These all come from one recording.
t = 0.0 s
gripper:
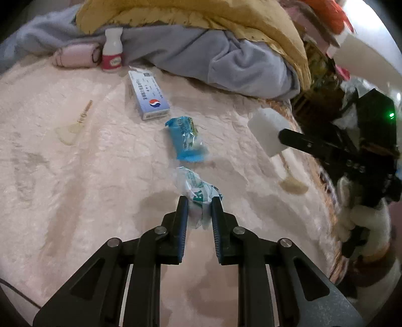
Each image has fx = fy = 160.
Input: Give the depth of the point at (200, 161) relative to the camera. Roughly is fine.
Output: approx. 21 cm
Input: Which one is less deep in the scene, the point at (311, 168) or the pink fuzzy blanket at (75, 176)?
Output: the pink fuzzy blanket at (75, 176)
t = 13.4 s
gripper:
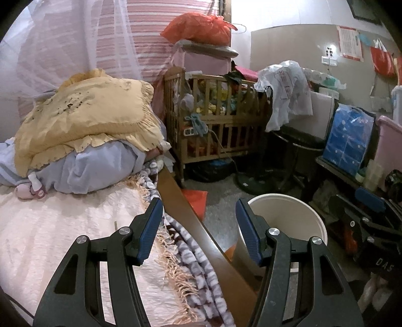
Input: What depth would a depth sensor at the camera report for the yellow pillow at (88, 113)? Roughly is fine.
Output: approx. 38 cm
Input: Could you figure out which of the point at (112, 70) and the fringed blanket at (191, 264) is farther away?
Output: the point at (112, 70)
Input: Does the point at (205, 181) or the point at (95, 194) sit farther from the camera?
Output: the point at (205, 181)
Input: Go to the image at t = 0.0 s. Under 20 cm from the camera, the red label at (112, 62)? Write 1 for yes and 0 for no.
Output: 0
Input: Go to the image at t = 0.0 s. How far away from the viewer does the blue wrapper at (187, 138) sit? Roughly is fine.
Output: approx. 20 cm
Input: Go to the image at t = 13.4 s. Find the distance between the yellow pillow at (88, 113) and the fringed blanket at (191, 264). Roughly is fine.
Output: approx. 50 cm
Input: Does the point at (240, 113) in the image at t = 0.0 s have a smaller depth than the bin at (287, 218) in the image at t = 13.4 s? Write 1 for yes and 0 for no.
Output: 1
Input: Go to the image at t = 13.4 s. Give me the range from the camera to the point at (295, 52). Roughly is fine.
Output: approx. 109 cm
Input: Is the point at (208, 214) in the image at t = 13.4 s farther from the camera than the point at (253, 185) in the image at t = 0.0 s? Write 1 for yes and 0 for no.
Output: 1
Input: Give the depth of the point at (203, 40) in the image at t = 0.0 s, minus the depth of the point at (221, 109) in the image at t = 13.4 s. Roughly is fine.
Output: -80 cm
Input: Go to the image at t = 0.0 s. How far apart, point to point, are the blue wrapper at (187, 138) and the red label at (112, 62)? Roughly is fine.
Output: approx. 27 cm
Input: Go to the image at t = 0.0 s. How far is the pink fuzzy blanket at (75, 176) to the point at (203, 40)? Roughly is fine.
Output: approx. 32 cm
